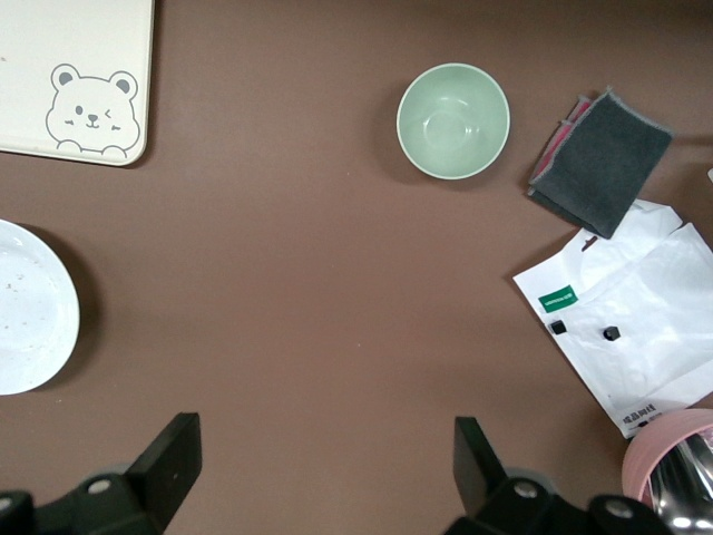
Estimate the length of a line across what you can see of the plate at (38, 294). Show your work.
True span ≈ 18.3 cm
Opposite edges: (39, 239), (39, 385)
Span in the image = 385 - 239 = 146 px
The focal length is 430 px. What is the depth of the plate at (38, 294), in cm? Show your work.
Distance from the camera = focal length × true span / span in the image = 430 × 18.3 / 146 = 53.9 cm
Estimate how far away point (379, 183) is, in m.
0.523
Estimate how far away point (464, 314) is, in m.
0.543
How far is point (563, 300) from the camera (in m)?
0.519
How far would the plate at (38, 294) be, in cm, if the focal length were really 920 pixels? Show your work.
Distance from the camera = focal length × true span / span in the image = 920 × 18.3 / 146 = 115.3 cm
